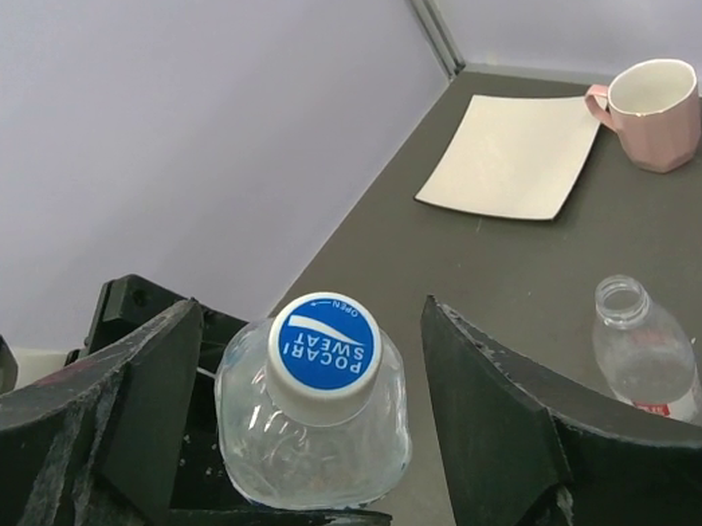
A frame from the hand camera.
From fingertips to the bottle at pixel (308, 379), what's the distance? Measure in inches.

~0.7 inches

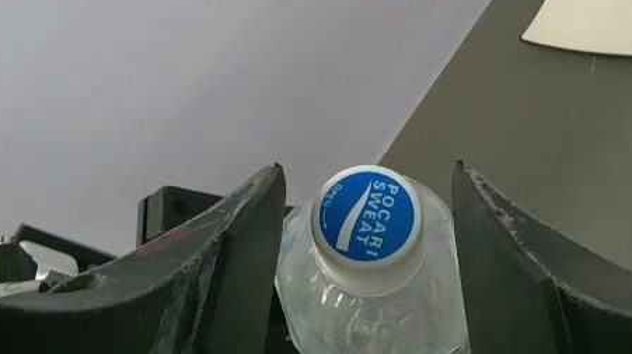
From fingertips to the bottle at pixel (369, 279), what's the distance? Measure in inches.

~1.1 inches

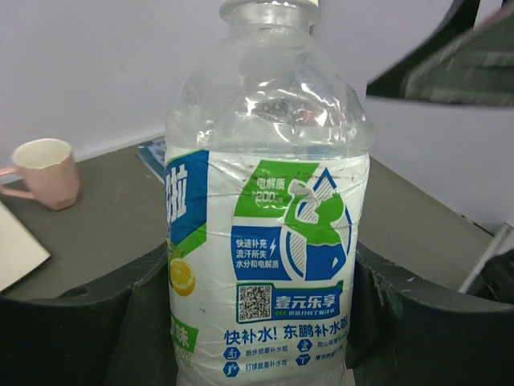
From fingertips to the bottle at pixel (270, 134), what's the distance? Measure in inches.

~3.1 inches

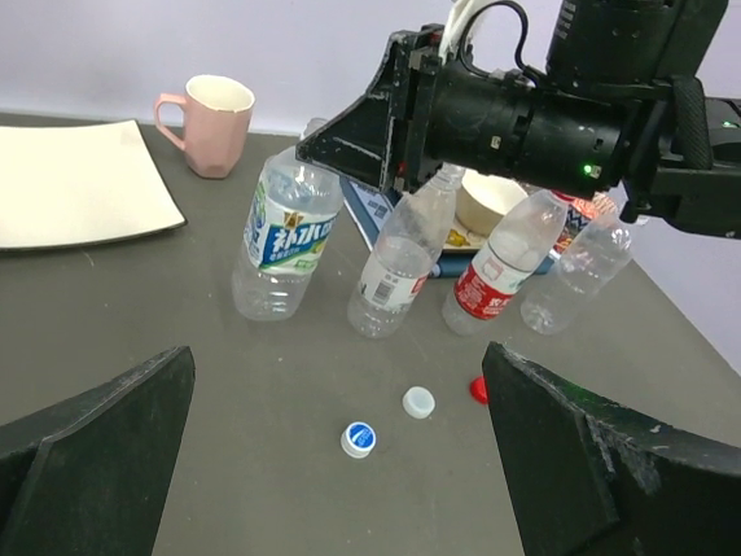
From fingertips to the bottle at pixel (406, 254), what's the distance? Measure in inches.

~13.9 inches

